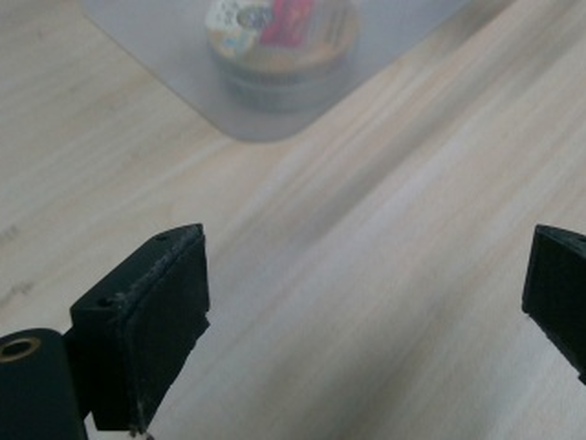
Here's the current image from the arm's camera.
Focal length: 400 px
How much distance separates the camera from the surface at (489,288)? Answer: ~5.6 in.
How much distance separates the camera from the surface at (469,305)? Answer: ~5.5 in.
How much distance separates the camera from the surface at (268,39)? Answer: ~7.0 in.
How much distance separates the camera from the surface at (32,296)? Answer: ~6.3 in.
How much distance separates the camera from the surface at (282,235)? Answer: ~6.3 in.
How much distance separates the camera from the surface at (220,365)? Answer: ~5.5 in.
